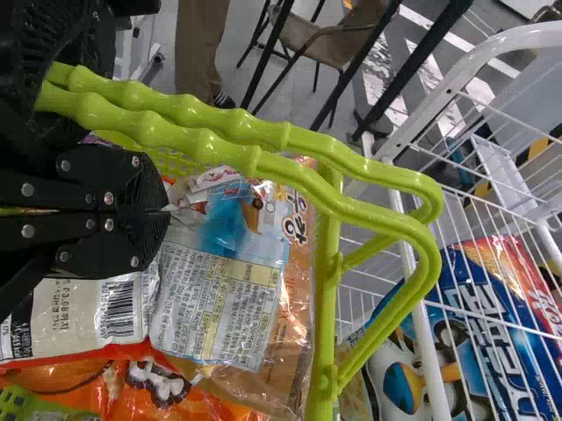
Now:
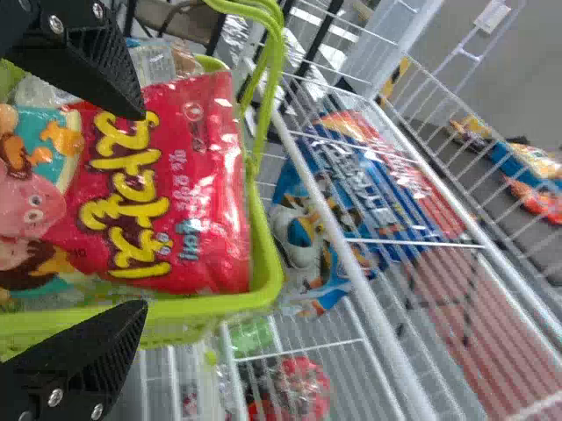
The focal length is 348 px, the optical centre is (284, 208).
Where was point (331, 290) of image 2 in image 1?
out of view
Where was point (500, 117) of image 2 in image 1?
out of view
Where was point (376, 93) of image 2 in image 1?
[551, 214]
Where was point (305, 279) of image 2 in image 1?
out of view
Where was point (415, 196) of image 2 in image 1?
out of view
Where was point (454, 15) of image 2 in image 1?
out of view
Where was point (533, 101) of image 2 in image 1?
out of view
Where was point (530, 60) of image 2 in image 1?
out of view
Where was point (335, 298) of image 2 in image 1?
out of view
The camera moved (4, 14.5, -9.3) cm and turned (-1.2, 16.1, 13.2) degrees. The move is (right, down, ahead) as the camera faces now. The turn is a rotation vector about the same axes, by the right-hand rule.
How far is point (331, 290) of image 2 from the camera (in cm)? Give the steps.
Same point in image 1: out of view, so can't triangulate
Estimated depth ≈ 51.6 cm
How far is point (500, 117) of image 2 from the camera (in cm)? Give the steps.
Same point in image 1: out of view, so can't triangulate
Estimated depth ≈ 161.0 cm
